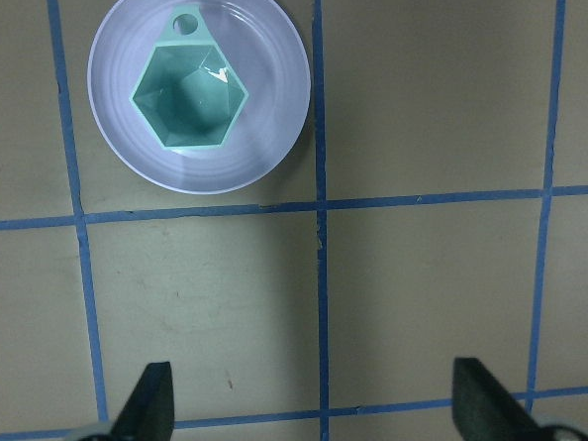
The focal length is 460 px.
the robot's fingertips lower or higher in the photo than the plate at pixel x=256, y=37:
Lower
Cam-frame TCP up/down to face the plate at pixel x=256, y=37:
Up
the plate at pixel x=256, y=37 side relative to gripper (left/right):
Left
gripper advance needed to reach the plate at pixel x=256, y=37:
292 mm
